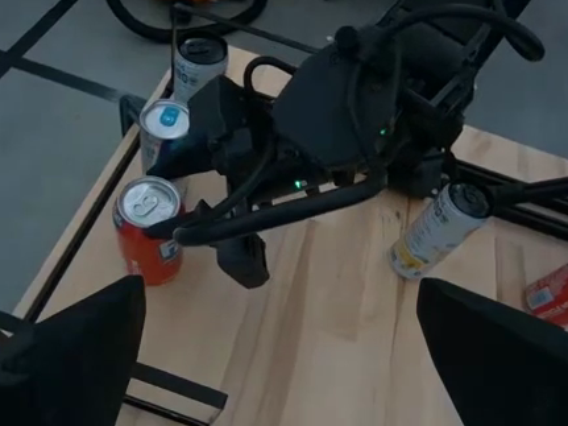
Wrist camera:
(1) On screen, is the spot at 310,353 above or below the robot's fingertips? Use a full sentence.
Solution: In the photo, the spot at 310,353 is below the robot's fingertips.
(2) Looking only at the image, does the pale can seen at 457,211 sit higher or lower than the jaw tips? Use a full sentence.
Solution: The pale can seen at 457,211 is higher in the image.
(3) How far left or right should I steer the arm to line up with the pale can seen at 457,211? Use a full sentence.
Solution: The lateral move that lines the hand up with the pale can seen at 457,211 is 20 centimetres right.
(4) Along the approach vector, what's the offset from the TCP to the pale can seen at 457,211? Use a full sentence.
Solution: For the fingertips to be even with the pale can seen at 457,211, the arm must advance 33 centimetres.
